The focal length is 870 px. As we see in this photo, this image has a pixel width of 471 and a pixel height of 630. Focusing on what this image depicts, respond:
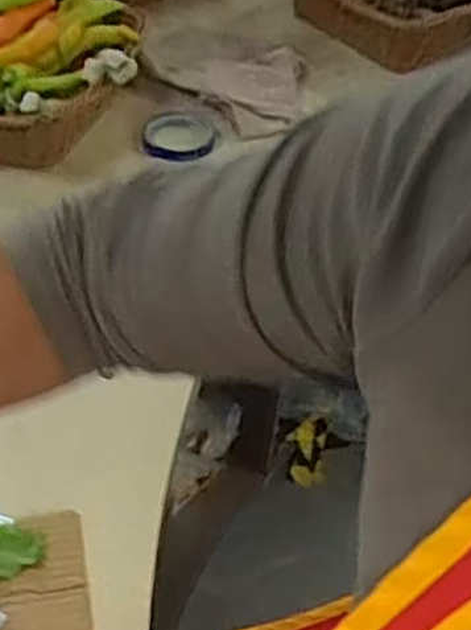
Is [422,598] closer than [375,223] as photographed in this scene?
Yes

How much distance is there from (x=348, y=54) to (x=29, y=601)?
3.032ft

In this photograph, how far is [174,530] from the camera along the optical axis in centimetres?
157.3

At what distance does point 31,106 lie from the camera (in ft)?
3.269

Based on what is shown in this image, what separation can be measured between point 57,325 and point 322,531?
4.006 feet

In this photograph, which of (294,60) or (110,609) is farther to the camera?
(294,60)

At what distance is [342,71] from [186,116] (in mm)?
267

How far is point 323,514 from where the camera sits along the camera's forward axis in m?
1.525

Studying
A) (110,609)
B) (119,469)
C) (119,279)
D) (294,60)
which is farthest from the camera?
(294,60)

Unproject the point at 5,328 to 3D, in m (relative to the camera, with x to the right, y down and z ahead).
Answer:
(-0.102, 0.006, 0.378)

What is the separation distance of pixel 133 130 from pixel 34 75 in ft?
0.464

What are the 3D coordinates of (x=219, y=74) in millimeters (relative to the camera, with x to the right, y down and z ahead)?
(-23, -313, 1182)

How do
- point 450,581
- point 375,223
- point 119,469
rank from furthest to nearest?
1. point 119,469
2. point 375,223
3. point 450,581

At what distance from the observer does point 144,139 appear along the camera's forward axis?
1119 mm

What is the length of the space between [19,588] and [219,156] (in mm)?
611

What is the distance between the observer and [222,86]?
3.827ft

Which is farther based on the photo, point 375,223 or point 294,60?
point 294,60

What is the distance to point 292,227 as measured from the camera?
282 mm

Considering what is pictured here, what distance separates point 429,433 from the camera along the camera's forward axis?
9.16 inches

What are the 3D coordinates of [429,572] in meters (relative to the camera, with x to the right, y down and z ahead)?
(0.052, 0.069, 0.234)

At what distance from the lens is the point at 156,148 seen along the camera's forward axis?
1.089m

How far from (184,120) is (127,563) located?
0.651 metres

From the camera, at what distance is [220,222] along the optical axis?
33.3 centimetres
